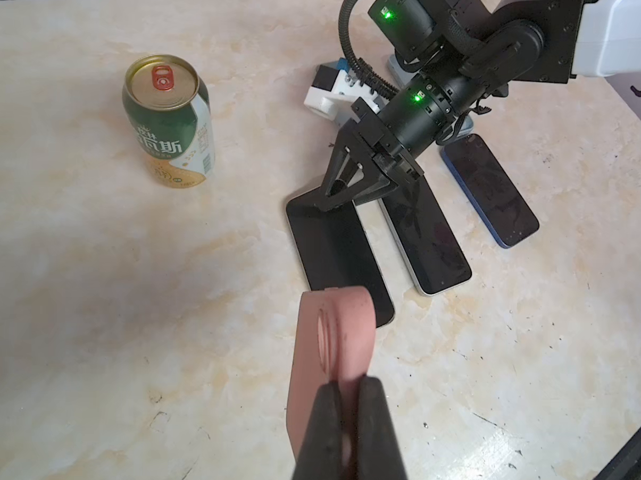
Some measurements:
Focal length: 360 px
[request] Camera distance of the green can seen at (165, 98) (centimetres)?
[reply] 28.0 cm
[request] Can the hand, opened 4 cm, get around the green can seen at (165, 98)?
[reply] no
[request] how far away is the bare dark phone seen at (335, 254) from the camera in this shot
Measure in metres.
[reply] 0.374 m
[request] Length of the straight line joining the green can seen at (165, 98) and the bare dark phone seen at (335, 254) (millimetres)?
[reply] 207 mm
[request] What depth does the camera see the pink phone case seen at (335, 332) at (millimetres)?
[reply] 97 mm
